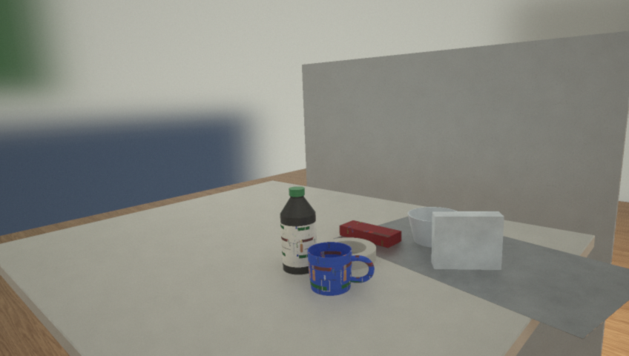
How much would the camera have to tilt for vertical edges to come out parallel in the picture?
11 deg.
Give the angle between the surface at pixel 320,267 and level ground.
89 deg.
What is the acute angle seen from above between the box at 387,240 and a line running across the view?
43 deg.
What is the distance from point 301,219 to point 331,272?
12.1 cm.
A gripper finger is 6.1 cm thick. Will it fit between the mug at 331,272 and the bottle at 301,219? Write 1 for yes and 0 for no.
0
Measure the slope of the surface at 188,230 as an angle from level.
0 deg.
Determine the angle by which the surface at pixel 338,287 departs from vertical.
5 deg.
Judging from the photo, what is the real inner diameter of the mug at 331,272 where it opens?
7.3 cm.
